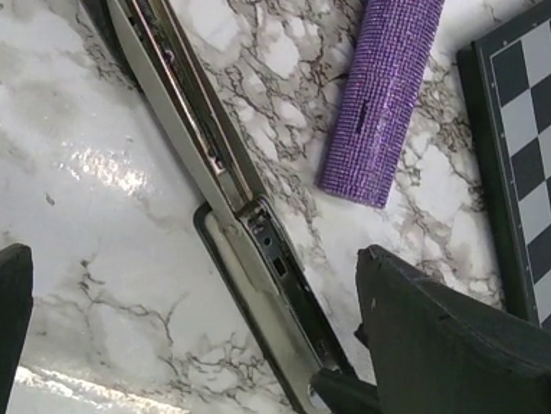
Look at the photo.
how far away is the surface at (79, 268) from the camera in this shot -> approx. 10 inches
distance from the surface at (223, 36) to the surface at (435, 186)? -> approx. 7 inches
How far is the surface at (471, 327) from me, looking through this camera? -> approx. 4 inches
